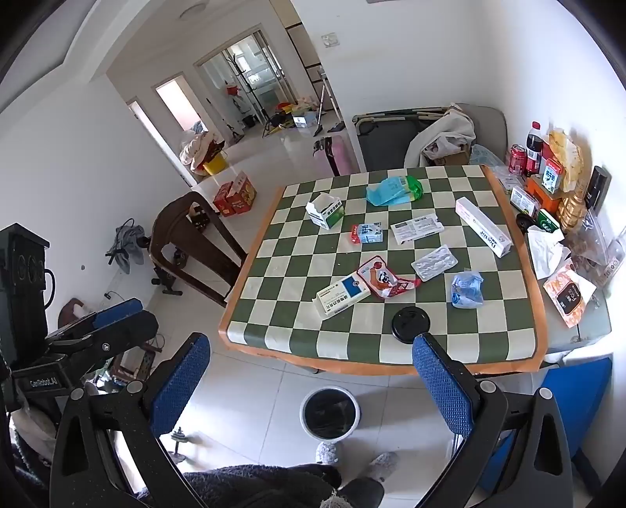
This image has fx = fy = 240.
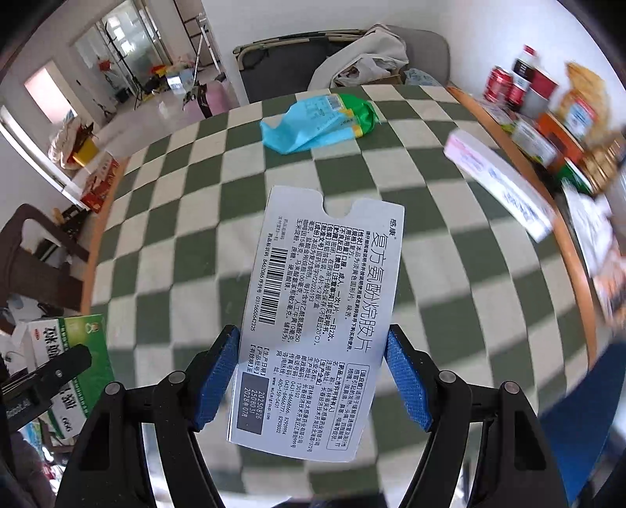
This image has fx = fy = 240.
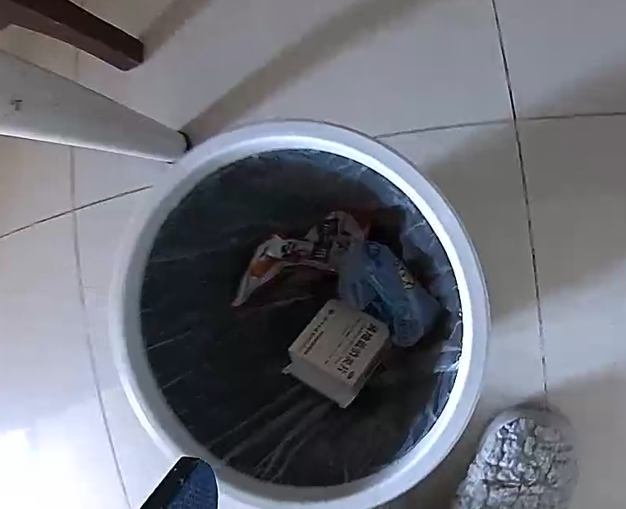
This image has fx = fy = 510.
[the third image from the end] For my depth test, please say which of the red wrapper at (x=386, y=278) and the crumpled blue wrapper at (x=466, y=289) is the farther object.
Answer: the red wrapper
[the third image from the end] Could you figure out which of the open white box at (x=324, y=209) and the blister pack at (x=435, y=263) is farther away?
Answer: the open white box
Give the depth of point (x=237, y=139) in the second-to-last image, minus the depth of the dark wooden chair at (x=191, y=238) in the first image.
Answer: -27in
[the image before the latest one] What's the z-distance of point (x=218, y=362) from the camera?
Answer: 3in
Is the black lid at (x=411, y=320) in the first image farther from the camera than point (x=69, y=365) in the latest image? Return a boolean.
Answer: false
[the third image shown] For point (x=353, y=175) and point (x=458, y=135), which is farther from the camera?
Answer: point (x=458, y=135)
